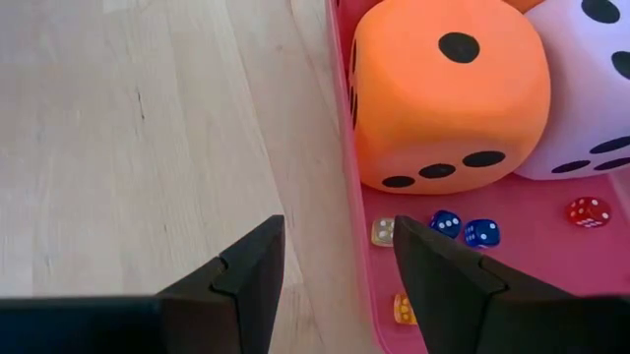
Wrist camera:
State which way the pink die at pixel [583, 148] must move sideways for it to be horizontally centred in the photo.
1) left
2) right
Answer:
1
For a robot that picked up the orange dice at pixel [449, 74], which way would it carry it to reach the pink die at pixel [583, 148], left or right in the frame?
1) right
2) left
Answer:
1
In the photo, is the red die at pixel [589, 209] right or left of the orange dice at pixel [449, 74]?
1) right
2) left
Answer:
1
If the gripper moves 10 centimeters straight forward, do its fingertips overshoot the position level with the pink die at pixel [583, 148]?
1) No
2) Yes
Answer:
2
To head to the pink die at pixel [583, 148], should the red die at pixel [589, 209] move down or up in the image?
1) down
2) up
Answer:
2
